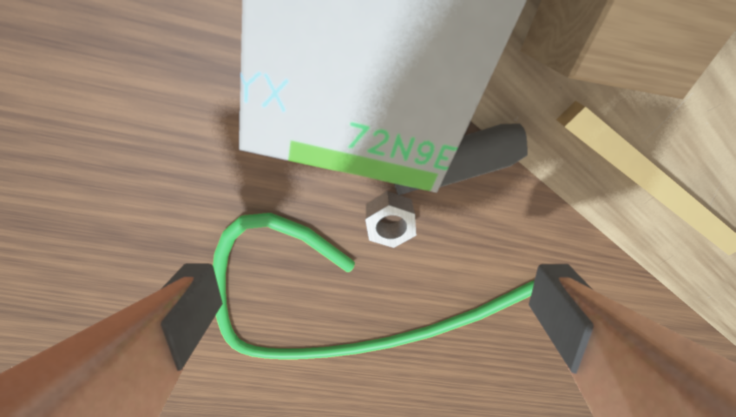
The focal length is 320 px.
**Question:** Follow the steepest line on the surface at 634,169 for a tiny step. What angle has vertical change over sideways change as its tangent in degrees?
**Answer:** 0

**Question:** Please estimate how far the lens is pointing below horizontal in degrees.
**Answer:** 53

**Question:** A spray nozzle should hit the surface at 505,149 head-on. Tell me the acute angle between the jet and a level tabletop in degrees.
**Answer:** 90

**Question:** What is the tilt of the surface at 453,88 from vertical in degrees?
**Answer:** 90

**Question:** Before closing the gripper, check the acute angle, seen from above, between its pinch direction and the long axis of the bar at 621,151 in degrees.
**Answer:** 33

